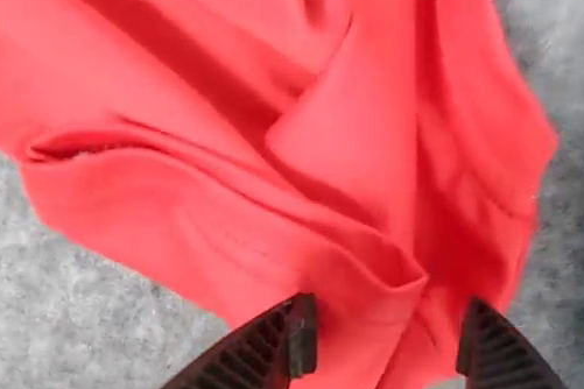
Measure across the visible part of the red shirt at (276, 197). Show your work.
Real span: about 14.4 cm
Opposite edges: (30, 197), (534, 197)
Apparent span = 534 - 30 = 504 px
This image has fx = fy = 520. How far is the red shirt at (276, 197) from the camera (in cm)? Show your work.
Distance from the camera = focal length * real span / apparent span = 520 * 14.4 / 504 = 14.9 cm
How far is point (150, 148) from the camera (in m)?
0.143
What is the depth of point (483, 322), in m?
0.122
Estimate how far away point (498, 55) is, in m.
0.145
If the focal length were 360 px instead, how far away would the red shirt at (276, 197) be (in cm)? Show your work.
Distance from the camera = focal length * real span / apparent span = 360 * 14.4 / 504 = 10.3 cm
